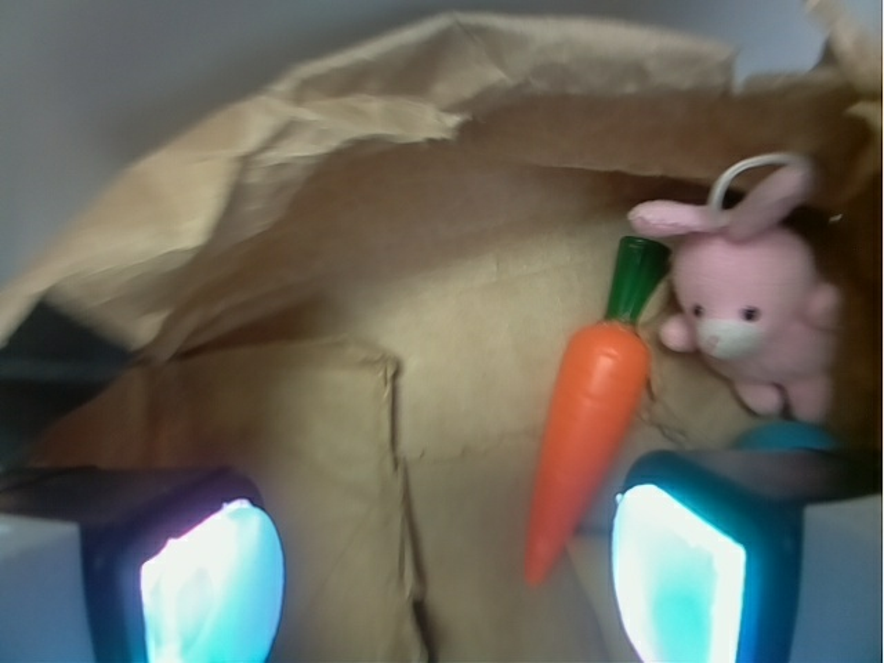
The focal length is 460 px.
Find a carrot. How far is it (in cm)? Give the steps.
Pixel: (590, 399)
Endpoints: (551, 398), (630, 424)
Size in pixels = √((630 − 551)² + (424 − 398)²) = 83 px
Physical size ≈ 2.8 cm
Depth = focal length × physical size / size in pixels = 460 × 2.8 / 83 = 15.5 cm
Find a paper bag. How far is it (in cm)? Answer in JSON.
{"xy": [361, 234], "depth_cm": 16.0}
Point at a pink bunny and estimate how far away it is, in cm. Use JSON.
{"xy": [745, 310], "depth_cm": 12.1}
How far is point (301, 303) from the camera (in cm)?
17.7
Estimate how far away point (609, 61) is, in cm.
9.0
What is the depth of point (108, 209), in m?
0.09
